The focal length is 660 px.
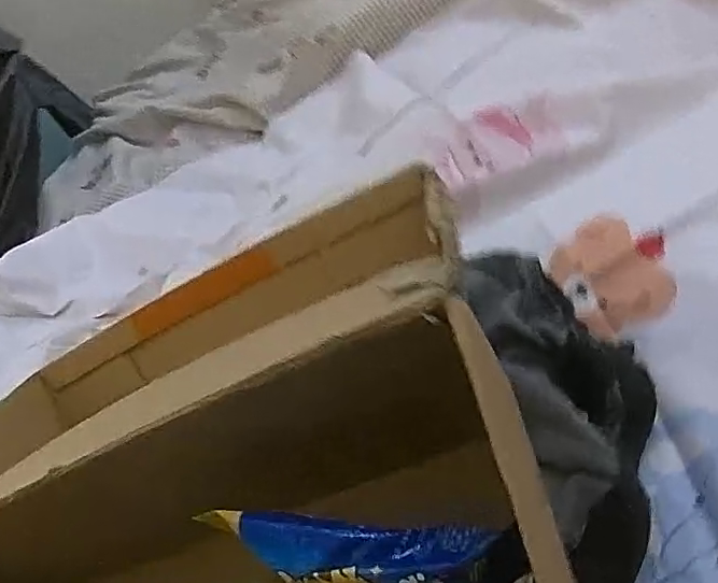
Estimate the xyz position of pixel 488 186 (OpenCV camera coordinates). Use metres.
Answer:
(0.092, -0.078, 0.470)

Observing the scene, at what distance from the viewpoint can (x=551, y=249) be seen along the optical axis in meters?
0.404

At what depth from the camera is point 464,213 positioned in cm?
47.0

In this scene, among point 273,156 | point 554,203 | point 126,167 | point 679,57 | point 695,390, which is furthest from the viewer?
point 126,167

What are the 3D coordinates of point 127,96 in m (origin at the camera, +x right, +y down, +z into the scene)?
(-0.431, -0.402, 1.210)

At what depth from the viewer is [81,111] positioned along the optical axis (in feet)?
4.348

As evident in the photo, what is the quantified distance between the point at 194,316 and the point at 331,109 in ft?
1.440

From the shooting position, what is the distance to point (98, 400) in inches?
16.66

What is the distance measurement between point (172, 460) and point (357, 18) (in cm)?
70.6

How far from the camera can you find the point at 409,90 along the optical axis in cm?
68.6

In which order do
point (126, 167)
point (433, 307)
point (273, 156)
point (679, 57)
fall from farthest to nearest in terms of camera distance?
1. point (126, 167)
2. point (273, 156)
3. point (679, 57)
4. point (433, 307)

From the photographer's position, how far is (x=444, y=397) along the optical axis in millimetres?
246

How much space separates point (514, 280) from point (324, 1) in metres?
0.734

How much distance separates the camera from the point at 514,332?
12.11 inches

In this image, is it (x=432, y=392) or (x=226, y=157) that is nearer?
(x=432, y=392)

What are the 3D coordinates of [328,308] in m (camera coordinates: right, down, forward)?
(-0.010, 0.006, 0.230)

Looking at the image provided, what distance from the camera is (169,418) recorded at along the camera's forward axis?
0.722 feet

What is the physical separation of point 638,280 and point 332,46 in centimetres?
58.5

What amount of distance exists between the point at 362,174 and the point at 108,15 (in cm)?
117.1

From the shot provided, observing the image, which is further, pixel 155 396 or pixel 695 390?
pixel 695 390

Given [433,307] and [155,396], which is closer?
[433,307]

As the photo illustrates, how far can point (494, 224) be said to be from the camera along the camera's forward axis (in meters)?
0.451

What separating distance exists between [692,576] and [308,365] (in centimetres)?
17.5
